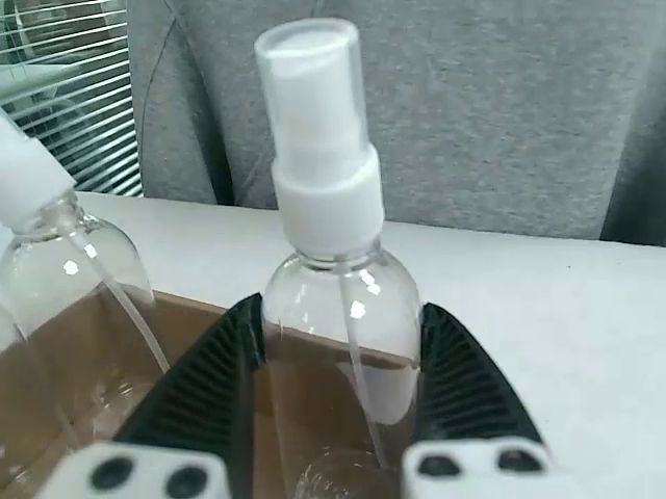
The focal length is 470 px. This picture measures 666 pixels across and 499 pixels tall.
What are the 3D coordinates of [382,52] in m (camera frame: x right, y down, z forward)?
(0.029, -0.138, 0.329)

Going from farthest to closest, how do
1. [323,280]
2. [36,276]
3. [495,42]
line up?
[495,42] → [36,276] → [323,280]

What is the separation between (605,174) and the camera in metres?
0.348

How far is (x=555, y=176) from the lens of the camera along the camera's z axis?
0.349m

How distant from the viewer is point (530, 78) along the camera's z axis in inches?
12.36

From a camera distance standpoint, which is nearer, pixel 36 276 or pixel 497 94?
pixel 36 276

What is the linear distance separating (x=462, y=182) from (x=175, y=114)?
27.3 cm

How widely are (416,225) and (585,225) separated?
0.130 metres

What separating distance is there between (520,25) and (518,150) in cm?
8.4

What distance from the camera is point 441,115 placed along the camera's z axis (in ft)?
1.119

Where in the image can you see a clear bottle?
(330, 271)

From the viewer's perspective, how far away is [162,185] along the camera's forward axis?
0.483 m

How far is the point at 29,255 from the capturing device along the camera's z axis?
0.162 m

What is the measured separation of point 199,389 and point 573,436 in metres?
0.198

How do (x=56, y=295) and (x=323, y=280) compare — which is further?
(x=56, y=295)

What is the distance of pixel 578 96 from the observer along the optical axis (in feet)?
1.039

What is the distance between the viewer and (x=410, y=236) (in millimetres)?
380

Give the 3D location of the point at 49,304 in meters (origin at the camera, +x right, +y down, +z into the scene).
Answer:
(-0.103, 0.019, 0.166)
